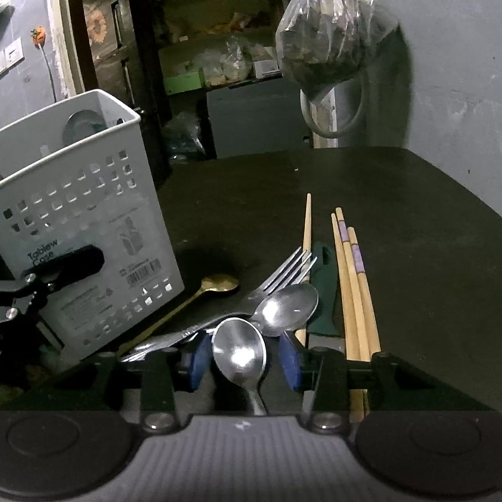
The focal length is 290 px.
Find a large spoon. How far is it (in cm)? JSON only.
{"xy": [239, 347], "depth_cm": 15.3}
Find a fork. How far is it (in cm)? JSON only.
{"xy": [292, 270], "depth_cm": 22.3}
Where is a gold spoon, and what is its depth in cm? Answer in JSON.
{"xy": [219, 283], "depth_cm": 22.6}
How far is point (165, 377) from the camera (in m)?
0.077
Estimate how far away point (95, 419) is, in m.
0.051
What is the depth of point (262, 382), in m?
0.148
